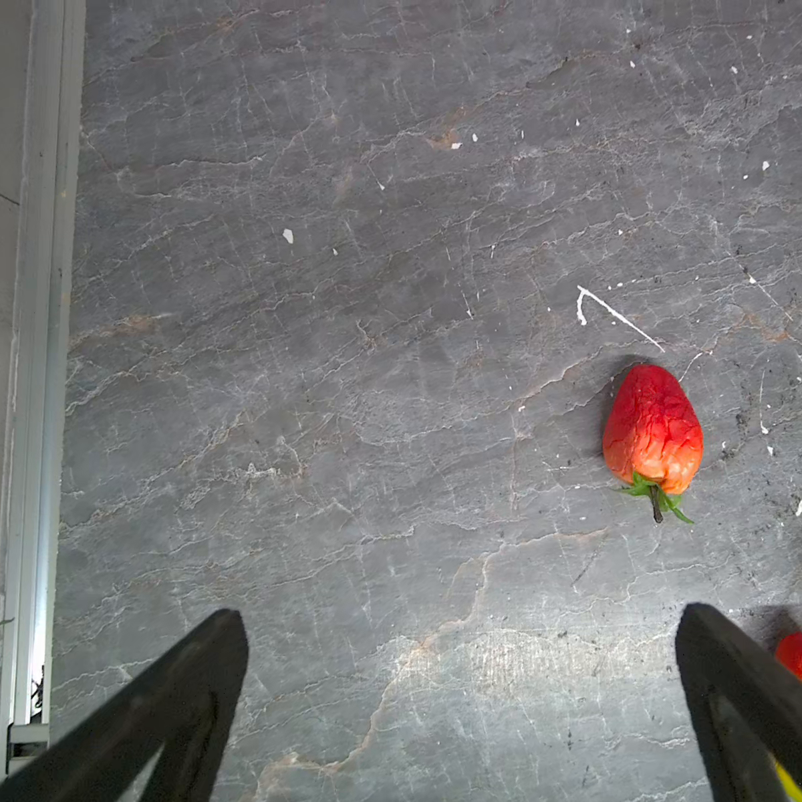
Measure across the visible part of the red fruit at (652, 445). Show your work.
Physical span: about 6.9 cm
Endpoints: (644, 494), (666, 370)
Apparent span = sqrt((666 - 644)^2 + (494 - 370)^2) = 126 px
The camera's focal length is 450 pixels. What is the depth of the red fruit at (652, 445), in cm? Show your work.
Depth = focal length * physical span / apparent span = 450 * 6.9 / 126 = 24.6 cm
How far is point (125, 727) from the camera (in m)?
0.064
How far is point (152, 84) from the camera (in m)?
0.315
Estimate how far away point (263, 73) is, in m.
0.314
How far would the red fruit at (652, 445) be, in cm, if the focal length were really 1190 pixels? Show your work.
Depth = focal length * physical span / apparent span = 1190 * 6.9 / 126 = 65.2 cm
